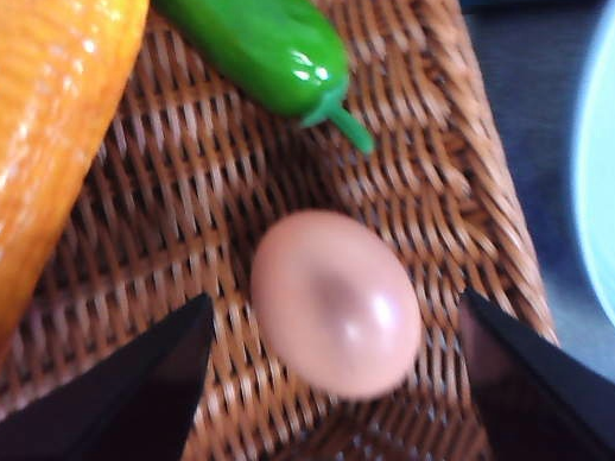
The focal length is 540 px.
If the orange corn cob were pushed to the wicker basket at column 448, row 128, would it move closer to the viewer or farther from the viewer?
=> farther
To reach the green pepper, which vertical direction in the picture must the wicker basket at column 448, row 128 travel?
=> up
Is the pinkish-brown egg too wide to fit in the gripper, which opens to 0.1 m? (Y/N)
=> N
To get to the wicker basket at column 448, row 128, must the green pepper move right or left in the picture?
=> right
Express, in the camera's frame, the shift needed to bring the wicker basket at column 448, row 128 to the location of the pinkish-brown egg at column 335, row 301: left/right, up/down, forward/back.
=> 0.033 m left, 0.047 m down, 0.016 m back
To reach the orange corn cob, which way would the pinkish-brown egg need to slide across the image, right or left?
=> left
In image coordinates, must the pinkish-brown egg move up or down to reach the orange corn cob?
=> up
